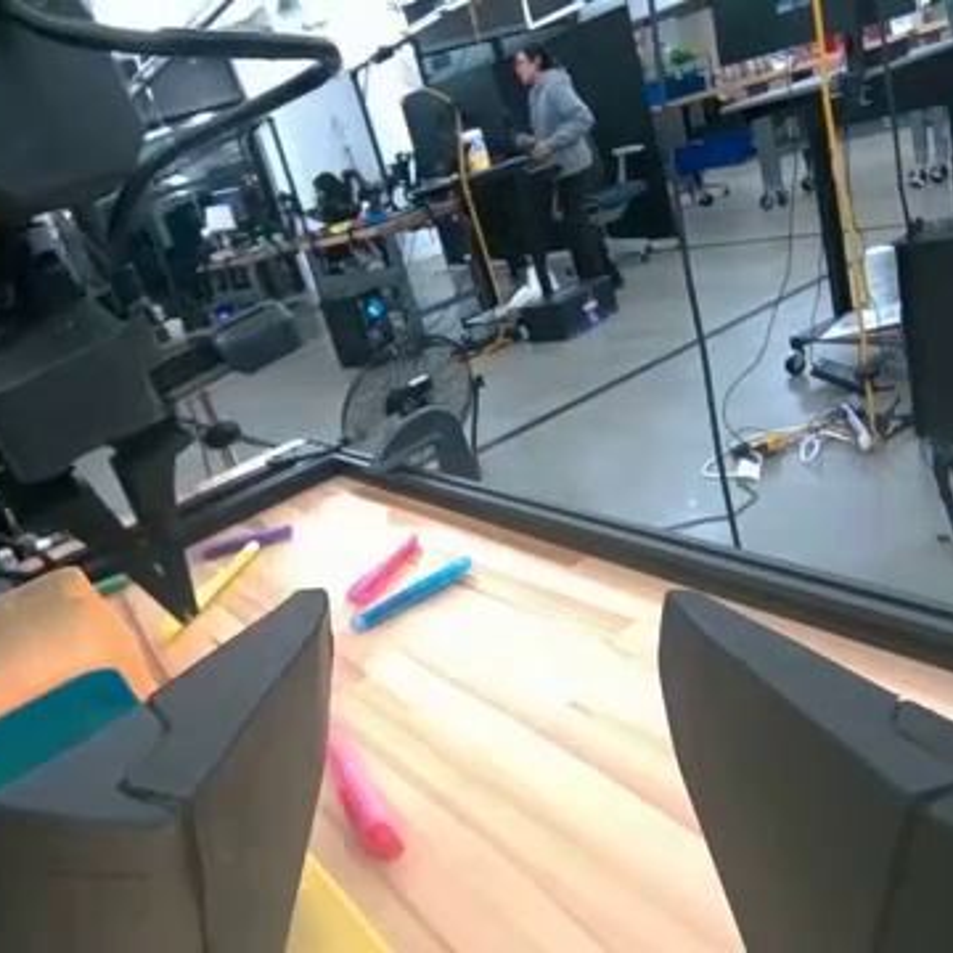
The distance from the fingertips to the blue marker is 44 cm.
